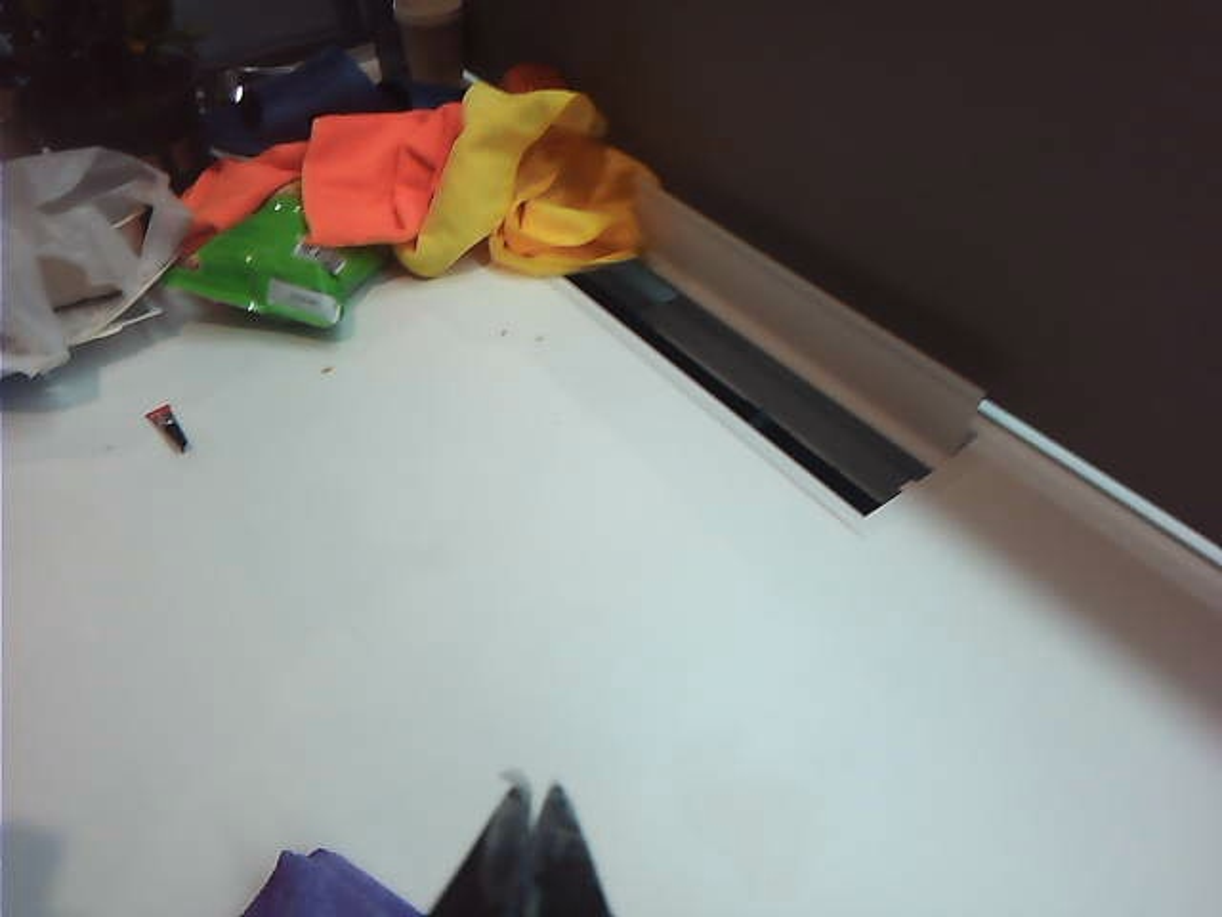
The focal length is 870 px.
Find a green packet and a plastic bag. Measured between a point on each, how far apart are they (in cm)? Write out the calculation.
Green packet: at (270, 270), depth ≈ 67.6 cm
Plastic bag: at (65, 239), depth ≈ 62.8 cm
Offset in the image plane ≈ 12.9 cm
Depth offset = 67.6 − 62.8 = 4.8 cm
Straight-line distance = √(offset in the image plane² + depth offset²) = √(12.9² + 4.8²) = 13.8 cm
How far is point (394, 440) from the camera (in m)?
0.616
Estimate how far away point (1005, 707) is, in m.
0.470
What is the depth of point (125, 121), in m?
0.732
